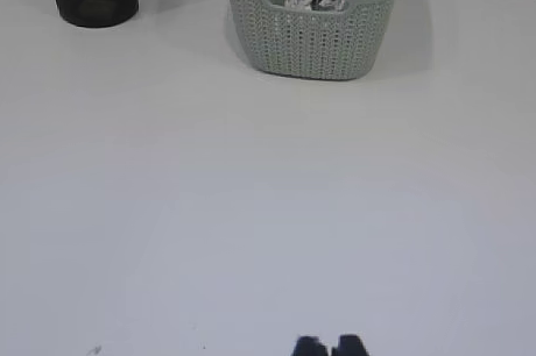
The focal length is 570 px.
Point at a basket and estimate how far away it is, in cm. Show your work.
Location: (311, 29)
Edge pixels: (235, 29), (386, 29)
Span in pixels = 386 − 235 = 151 px
Physical span ≈ 13.7 cm
Depth = focal length × physical span ÷ span in pixels = 570 × 13.7 ÷ 151 = 51.7 cm
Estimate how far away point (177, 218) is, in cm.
42.8
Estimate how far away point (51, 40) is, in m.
0.56
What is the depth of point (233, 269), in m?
0.40
